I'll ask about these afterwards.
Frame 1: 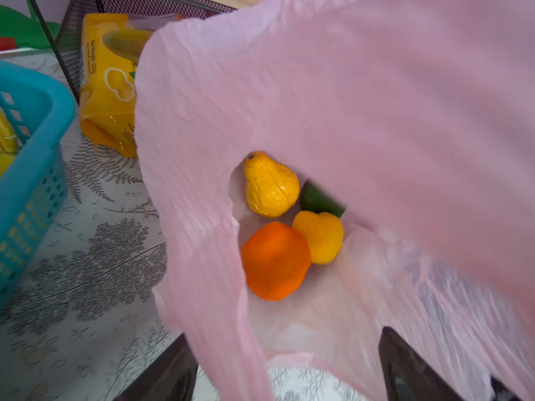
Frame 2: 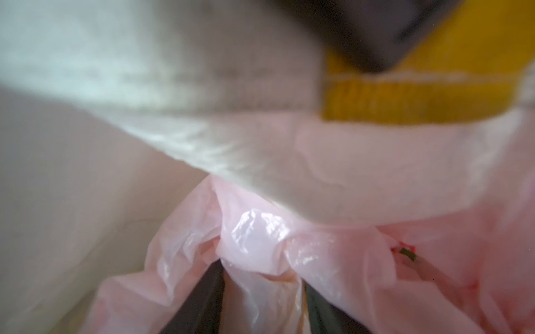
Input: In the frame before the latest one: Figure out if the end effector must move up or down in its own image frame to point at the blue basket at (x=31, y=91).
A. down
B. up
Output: B
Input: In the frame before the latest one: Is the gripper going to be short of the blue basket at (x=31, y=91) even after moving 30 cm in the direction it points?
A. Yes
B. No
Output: B
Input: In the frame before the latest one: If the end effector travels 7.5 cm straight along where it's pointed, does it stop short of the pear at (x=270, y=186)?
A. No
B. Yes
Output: B
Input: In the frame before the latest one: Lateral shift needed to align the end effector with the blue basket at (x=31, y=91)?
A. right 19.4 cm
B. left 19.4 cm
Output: B
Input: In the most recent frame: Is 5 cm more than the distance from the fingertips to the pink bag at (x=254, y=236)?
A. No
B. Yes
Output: B
